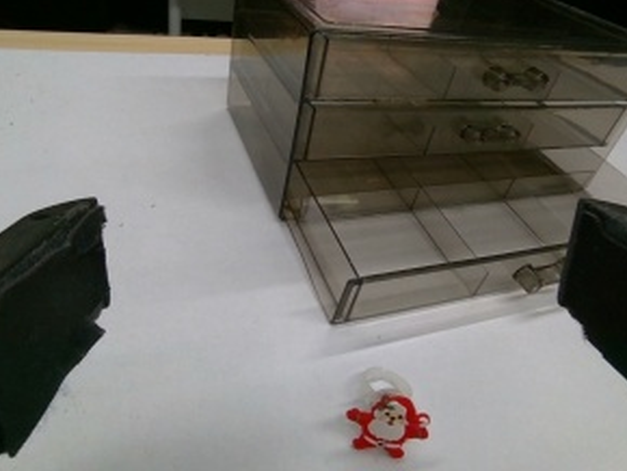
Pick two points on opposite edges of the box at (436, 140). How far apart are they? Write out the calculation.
Real span: about 24.6 cm
Edge pixels: (243, 140), (617, 140)
Span in pixels = 617 - 243 = 374 px
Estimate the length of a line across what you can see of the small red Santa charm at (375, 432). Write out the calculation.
Real span: about 2.6 cm
Edge pixels: (352, 444), (416, 412)
Span in pixels = sqrt((416 - 352)^2 + (444 - 412)^2) = 72 px
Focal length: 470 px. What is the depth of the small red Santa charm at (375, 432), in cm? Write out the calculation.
Depth = focal length * real span / span in pixels = 470 * 2.6 / 72 = 17.0 cm
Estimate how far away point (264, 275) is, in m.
0.225
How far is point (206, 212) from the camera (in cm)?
25.4
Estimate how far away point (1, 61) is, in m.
0.347
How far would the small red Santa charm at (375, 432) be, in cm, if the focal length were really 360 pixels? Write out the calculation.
Depth = focal length * real span / span in pixels = 360 * 2.6 / 72 = 13.0 cm
